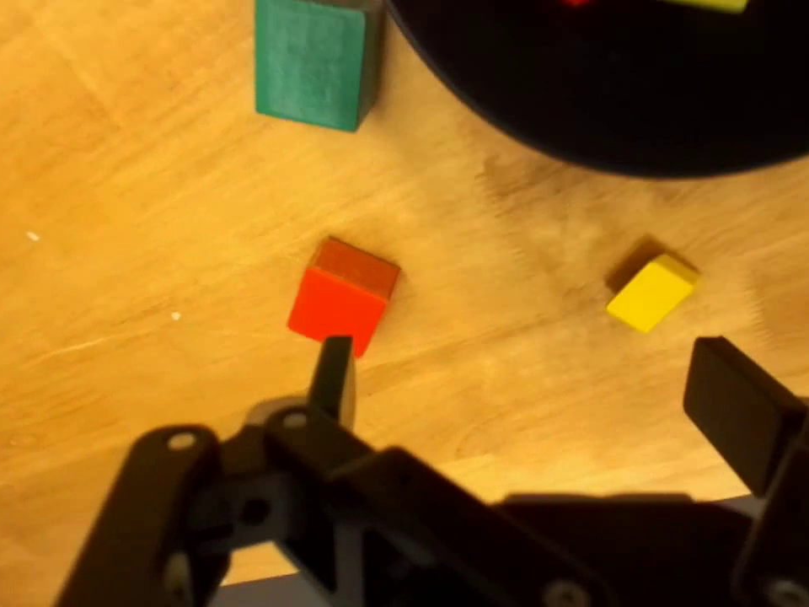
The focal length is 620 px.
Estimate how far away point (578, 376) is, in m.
0.301
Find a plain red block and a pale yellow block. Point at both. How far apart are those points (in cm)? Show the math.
Plain red block: at (348, 281), depth ≈ 26.0 cm
Pale yellow block: at (659, 287), depth ≈ 24.4 cm
Difference across the image ≈ 12.5 cm
Depth difference = 26.0 - 24.4 = 1.6 cm
Straight-line distance = √(difference across the image² + depth difference²) = √(12.5² + 1.6²) = 12.6 cm
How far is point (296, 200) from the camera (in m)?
0.271
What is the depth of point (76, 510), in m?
0.447
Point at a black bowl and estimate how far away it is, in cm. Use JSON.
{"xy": [647, 87], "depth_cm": 19.6}
